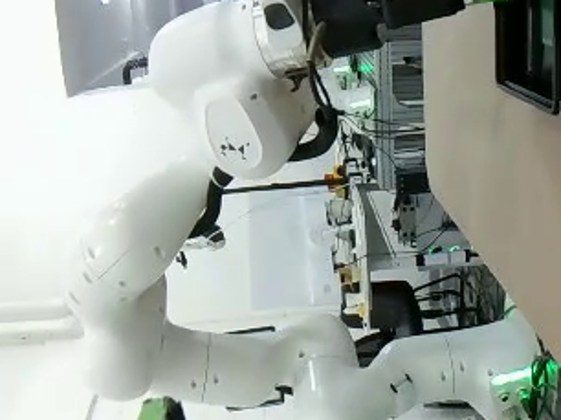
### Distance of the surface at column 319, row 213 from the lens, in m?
2.93

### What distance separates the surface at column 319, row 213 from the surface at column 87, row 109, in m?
2.39

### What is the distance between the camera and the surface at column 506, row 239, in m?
0.69

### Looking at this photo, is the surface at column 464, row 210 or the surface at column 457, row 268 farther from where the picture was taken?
surface at column 457, row 268

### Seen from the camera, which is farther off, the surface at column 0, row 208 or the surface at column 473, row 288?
surface at column 0, row 208

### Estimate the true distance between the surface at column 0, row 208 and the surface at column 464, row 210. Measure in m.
4.62

